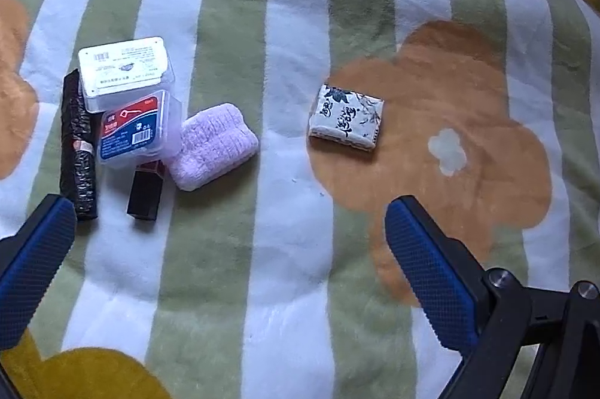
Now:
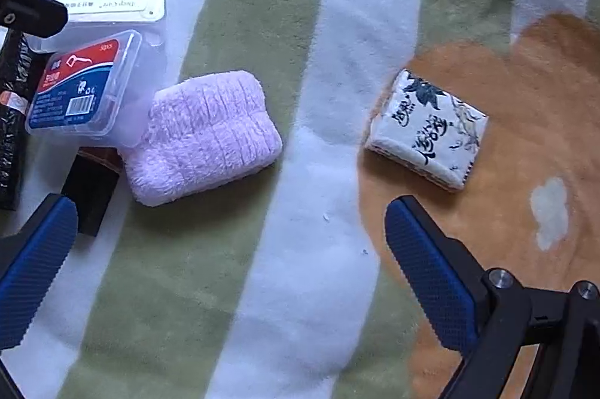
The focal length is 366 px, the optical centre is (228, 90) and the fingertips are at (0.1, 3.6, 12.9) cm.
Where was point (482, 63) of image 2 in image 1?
[377, 68]
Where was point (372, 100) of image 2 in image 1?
[308, 106]
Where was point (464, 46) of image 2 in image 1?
[363, 60]
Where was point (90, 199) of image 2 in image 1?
[148, 196]
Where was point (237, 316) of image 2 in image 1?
[254, 247]
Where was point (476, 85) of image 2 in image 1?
[376, 83]
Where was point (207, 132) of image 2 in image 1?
[216, 139]
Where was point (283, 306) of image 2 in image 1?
[280, 235]
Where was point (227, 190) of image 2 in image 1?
[232, 173]
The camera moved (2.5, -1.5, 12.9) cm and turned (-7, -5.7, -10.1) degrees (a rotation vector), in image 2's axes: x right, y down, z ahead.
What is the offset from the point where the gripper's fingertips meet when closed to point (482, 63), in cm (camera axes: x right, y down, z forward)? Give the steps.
Match in image 1: (377, 68)
Lens distortion: too large to triangulate
Depth ≈ 18.7 cm
Right of the camera ≈ 15.8 cm
Down from the camera ≈ -1.7 cm
From the fingertips = (right, down, depth) − fingertips = (15.8, -1.7, 18.7) − (0.1, 3.6, 12.9) = (15.7, -5.3, 5.8) cm
Between the fingers? no
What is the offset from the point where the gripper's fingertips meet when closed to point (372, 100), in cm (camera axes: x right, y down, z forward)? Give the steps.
Match in image 1: (308, 106)
Lens distortion: too large to triangulate
Depth ≈ 19.2 cm
Right of the camera ≈ 8.0 cm
Down from the camera ≈ 0.5 cm
From the fingertips = (right, down, depth) − fingertips = (8.0, 0.5, 19.2) − (0.1, 3.6, 12.9) = (7.9, -3.1, 6.3) cm
Between the fingers? no
